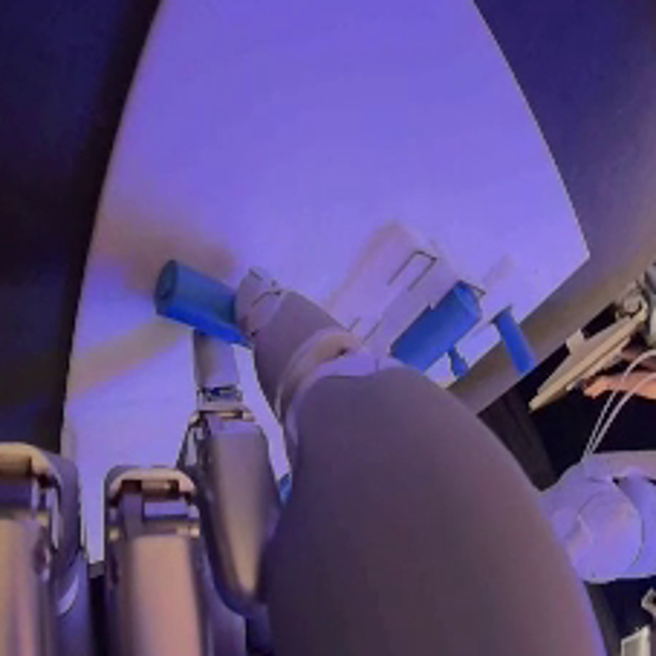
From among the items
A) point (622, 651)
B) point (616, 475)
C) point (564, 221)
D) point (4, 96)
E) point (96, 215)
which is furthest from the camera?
point (622, 651)

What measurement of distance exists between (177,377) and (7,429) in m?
0.07

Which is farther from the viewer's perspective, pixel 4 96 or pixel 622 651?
pixel 622 651

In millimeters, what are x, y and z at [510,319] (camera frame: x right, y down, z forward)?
(143, -10, 291)

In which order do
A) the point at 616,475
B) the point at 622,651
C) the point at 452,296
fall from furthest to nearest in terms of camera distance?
1. the point at 622,651
2. the point at 616,475
3. the point at 452,296

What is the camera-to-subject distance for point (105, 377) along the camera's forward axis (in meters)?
0.13

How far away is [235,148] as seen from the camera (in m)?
0.10

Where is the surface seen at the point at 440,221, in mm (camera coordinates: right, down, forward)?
(52, -41, 178)

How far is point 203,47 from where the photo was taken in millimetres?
80

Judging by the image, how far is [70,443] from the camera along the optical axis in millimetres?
146

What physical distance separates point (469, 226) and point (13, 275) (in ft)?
0.64

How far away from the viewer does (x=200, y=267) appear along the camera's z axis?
125 millimetres

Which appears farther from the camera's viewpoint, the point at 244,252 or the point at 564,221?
the point at 564,221

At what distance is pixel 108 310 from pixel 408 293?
0.13 m

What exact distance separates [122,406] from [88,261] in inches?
2.78

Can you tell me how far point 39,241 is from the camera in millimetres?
88

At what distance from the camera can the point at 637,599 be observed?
1862 mm

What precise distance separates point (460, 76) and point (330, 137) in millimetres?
50

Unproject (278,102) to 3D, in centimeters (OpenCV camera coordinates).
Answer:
(-1.2, -4.9, 10.0)

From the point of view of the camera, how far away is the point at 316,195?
0.13m

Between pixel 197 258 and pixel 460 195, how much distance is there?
0.384 feet

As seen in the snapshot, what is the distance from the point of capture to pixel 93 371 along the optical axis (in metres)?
0.13

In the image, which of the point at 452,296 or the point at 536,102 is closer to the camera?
the point at 536,102
